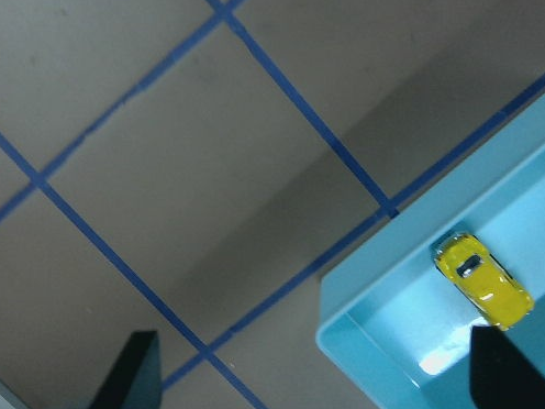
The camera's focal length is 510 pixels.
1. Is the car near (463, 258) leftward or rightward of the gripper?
right
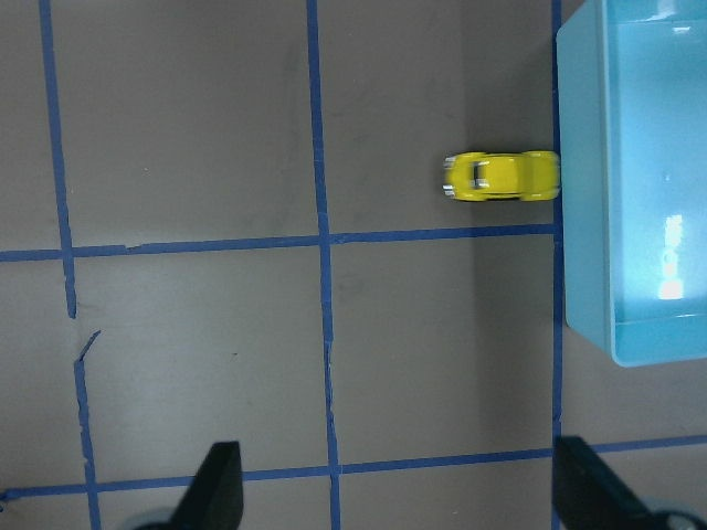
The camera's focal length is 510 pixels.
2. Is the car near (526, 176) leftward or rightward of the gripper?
right
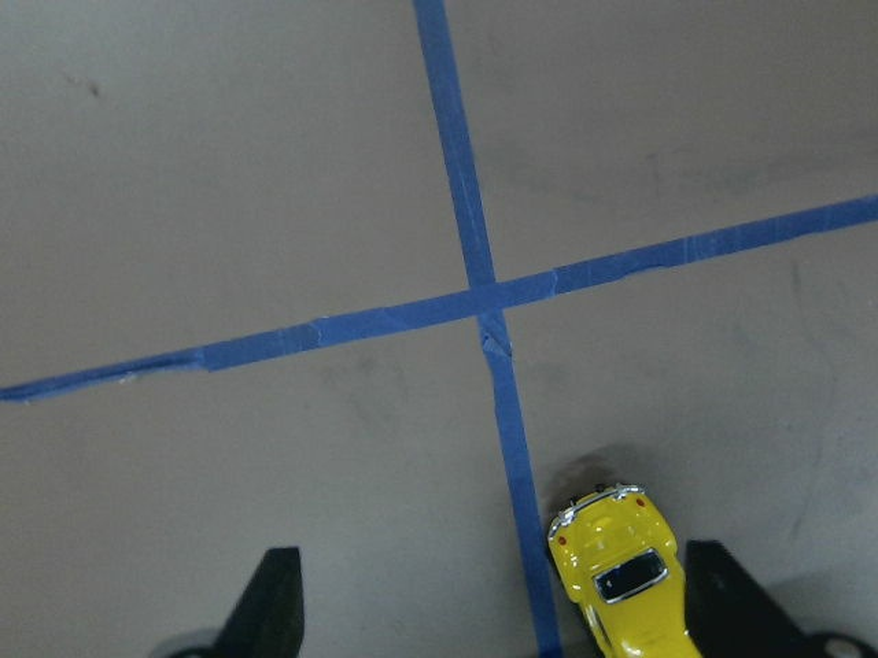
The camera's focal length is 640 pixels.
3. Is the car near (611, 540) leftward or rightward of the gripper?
right
